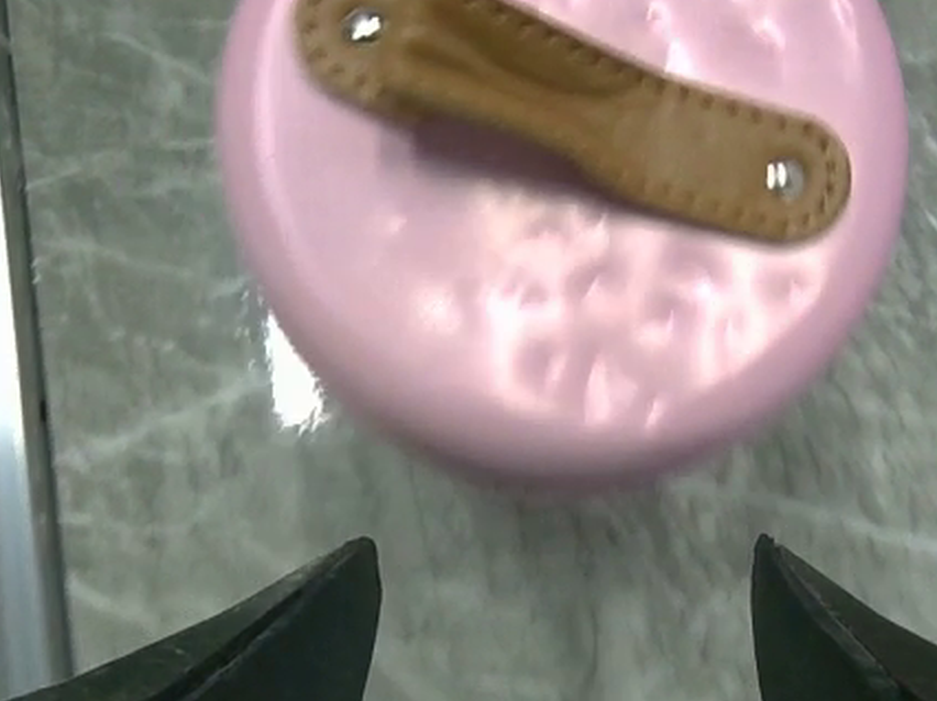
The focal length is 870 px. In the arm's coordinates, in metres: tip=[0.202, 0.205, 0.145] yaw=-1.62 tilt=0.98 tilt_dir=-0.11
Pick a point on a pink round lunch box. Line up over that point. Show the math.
Pink round lunch box: at (537, 332)
Where the gripper would land: (546, 551)
Offset right in the picture ≈ -0.005 m
Offset up in the picture ≈ 0.033 m
Picture right, in the arm's axes = (cos(yaw), sin(yaw)) = (cos(-1.62), sin(-1.62)) = (-0.049, -0.999)
Picture up, in the arm's axes = (-sin(yaw), cos(yaw)) = (0.999, -0.049)
Move = offset right × picture right + offset up × picture up = -0.005 × (-0.049, -0.999) + 0.033 × (0.999, -0.049) = (0.033, 0.003) m
Target = tip + move = (0.202, 0.205) + (0.033, 0.003) = (0.235, 0.208) m
Length of the move = √(0.033² + 0.003²) = 0.033 m
Lined up already (within 0.02 m)? 0.033 ≥ 0.02, so no
